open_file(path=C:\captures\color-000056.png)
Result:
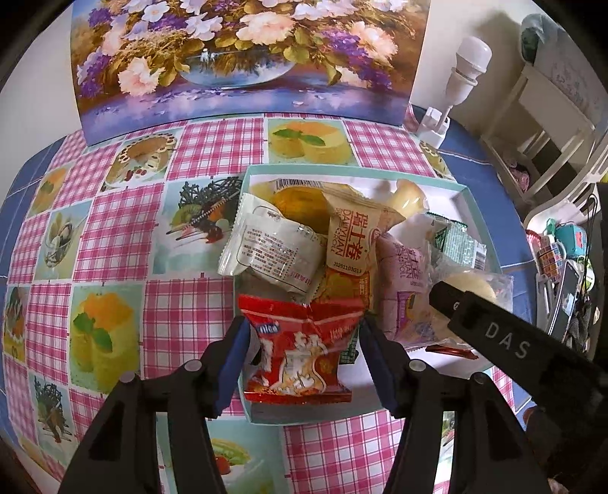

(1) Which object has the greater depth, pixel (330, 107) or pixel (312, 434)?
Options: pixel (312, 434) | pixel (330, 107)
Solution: pixel (330, 107)
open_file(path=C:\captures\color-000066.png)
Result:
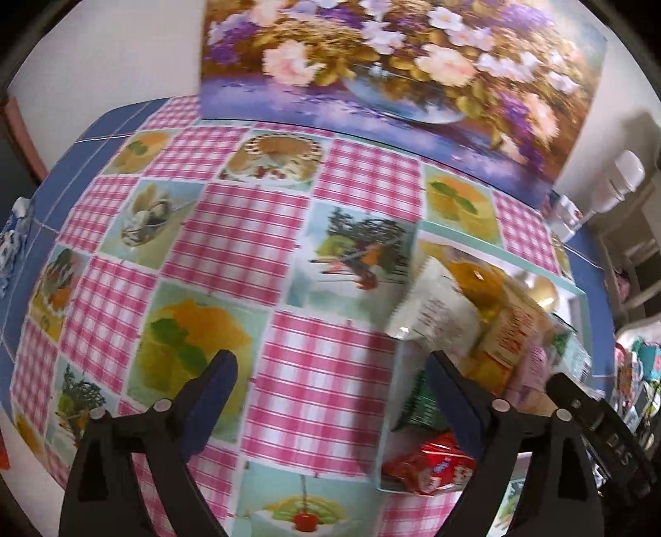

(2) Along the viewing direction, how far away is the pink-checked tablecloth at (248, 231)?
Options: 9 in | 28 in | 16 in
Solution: 9 in
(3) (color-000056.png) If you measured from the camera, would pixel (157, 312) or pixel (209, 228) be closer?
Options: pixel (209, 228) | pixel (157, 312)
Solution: pixel (157, 312)
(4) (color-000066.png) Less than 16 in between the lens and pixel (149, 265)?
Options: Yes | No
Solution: Yes
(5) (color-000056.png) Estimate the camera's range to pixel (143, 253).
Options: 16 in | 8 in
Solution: 8 in
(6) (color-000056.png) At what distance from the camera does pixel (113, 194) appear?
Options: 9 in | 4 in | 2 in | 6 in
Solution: 9 in
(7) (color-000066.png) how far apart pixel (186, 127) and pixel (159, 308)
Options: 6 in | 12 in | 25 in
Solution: 12 in
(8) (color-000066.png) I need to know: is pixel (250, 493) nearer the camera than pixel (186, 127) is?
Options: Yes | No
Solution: Yes
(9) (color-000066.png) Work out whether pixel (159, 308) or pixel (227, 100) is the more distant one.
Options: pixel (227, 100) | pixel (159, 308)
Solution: pixel (227, 100)
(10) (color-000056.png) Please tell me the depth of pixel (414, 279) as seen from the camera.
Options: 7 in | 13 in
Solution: 7 in
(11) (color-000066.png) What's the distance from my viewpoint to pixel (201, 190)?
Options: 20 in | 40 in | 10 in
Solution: 10 in
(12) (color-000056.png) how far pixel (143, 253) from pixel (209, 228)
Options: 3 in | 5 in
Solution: 3 in
